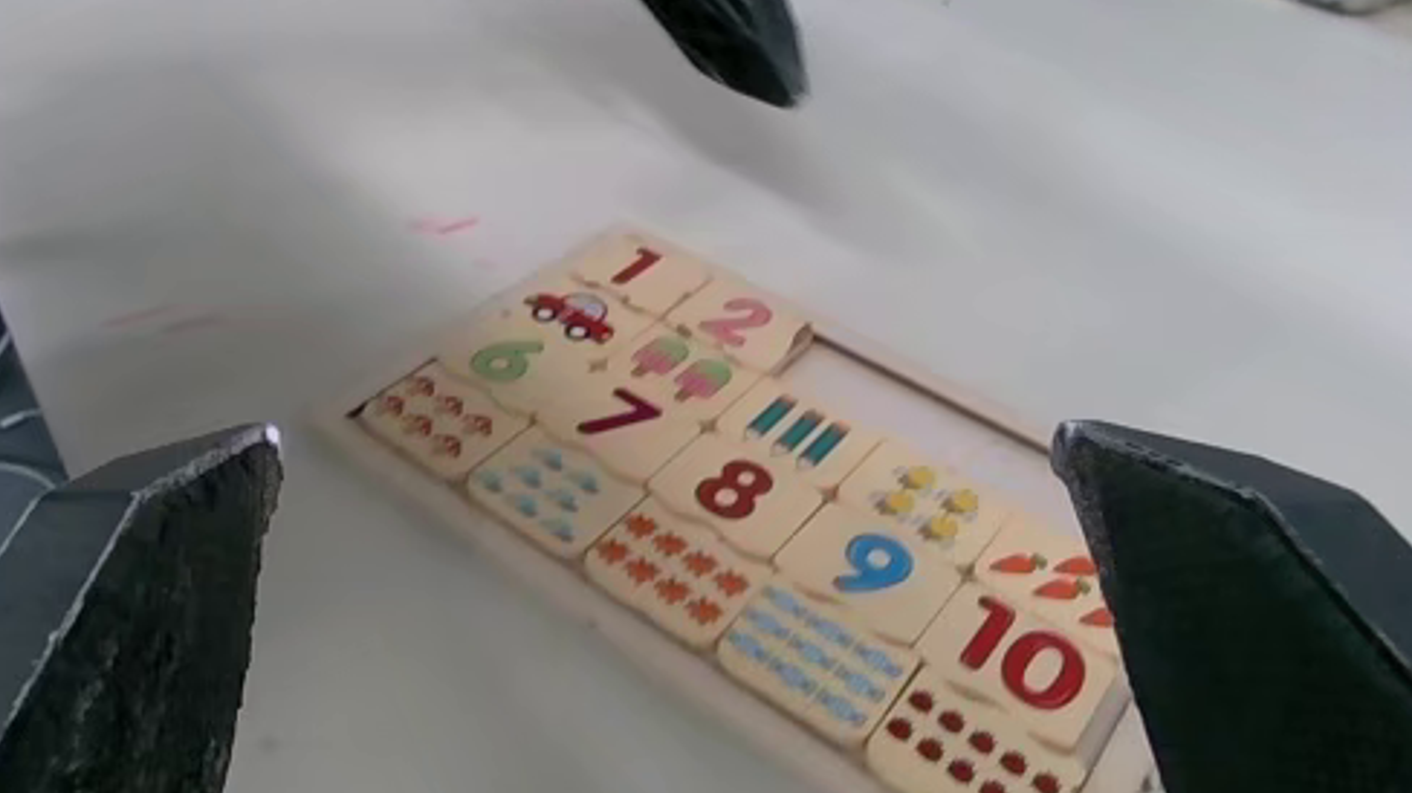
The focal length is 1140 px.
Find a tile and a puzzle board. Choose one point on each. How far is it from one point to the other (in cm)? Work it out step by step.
Tile: at (713, 481), depth: about 27.4 cm
Puzzle board: at (834, 548), depth: about 25.8 cm
Offset in the image plane: about 2.9 cm
Depth offset = 27.4 - 25.8 = 1.6 cm
Distance = sqrt(offset in the image plane^2 + depth offset^2) = sqrt(2.9^2 + 1.6^2) = 3.3 cm
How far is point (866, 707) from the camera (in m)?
0.226
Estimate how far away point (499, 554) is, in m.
0.258
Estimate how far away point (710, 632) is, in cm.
24.0
